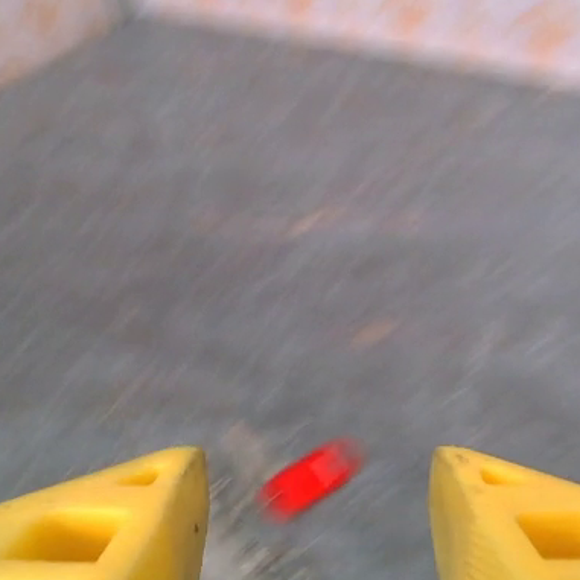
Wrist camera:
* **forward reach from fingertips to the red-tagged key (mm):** 145
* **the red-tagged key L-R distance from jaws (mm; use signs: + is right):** +2
